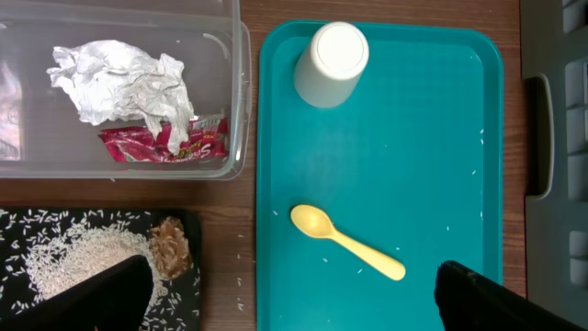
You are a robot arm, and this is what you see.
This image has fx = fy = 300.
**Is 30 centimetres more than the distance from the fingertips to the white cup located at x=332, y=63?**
Yes

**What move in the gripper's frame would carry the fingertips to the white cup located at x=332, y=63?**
Right 3.5 centimetres; up 3.6 centimetres; forward 22.2 centimetres

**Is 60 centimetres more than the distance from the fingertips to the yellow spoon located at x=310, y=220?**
Yes

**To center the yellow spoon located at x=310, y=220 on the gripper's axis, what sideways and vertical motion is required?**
Right 1.9 centimetres; down 13.8 centimetres

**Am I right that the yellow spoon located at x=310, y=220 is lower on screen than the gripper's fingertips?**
No

